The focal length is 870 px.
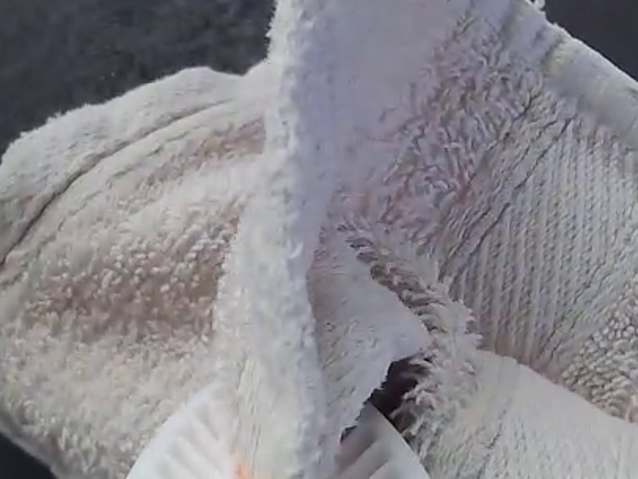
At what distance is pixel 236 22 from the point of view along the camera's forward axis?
0.21m

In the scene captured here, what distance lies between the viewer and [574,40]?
16.7 cm

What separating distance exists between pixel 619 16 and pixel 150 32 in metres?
0.12

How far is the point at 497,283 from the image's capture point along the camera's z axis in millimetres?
163

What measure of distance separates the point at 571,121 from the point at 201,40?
0.305 feet

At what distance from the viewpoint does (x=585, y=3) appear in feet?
0.61

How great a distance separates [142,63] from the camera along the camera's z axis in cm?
20.9

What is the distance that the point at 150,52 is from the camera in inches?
8.26

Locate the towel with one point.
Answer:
[137, 248]

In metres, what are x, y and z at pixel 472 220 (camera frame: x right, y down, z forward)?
(0.030, -0.004, 0.165)

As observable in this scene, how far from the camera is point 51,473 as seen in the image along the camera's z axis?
0.17 meters

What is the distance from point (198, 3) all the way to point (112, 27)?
2.4 centimetres

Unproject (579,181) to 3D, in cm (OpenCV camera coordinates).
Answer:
(5.1, -1.2, 16.4)

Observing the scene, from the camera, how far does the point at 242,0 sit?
21.0 cm
